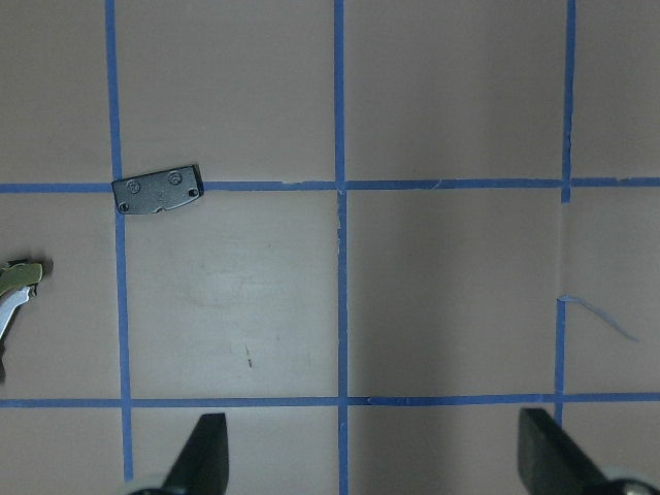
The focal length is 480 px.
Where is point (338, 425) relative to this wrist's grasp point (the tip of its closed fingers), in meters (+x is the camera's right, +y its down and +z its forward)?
(-0.006, 0.139, 0.375)

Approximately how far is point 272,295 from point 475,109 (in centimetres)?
29.6

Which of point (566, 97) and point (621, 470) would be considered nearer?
point (566, 97)

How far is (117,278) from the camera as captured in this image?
521mm

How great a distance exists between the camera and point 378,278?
20.58 inches

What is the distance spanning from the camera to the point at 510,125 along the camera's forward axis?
511 millimetres

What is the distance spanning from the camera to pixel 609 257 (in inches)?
20.54

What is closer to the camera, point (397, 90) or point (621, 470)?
point (397, 90)

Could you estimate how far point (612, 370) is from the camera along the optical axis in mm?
532

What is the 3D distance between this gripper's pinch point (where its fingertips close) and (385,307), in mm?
368

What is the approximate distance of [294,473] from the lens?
1.770ft

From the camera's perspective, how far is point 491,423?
53.6 centimetres

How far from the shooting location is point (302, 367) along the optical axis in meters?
0.53

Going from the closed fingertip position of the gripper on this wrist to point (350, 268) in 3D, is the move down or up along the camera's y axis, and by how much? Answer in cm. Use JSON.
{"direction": "up", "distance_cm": 3.7}

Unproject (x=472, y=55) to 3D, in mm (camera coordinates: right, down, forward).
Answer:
(148, -205, 505)

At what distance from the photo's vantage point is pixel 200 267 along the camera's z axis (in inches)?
20.51

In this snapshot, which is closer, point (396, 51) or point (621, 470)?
point (396, 51)

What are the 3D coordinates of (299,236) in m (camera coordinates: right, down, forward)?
(-0.036, -0.014, 0.519)

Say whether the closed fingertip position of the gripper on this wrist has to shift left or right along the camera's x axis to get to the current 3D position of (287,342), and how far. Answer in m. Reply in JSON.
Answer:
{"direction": "left", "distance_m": 0.063}

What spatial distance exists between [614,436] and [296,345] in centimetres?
37.3

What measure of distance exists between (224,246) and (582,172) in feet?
1.29

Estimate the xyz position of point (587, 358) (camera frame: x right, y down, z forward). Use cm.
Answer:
(28.3, 12.1, 53.0)

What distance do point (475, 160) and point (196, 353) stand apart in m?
0.37

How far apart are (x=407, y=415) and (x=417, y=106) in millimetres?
338

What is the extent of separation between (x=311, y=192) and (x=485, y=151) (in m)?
0.19
